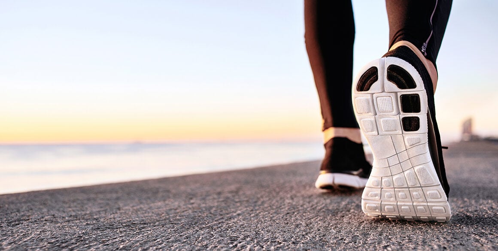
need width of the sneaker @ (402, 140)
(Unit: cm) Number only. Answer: 8.3
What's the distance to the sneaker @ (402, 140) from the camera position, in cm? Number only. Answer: 55.9
